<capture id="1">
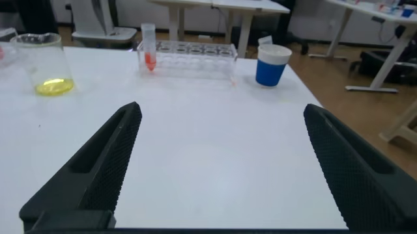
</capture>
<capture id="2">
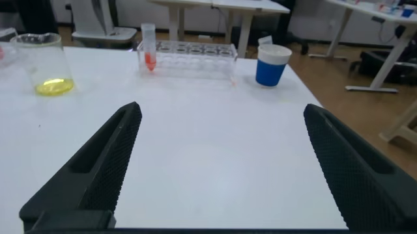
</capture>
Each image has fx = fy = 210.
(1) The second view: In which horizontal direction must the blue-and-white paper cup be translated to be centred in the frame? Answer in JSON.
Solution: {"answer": "left"}
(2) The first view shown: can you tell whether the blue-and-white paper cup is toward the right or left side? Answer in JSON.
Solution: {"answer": "right"}
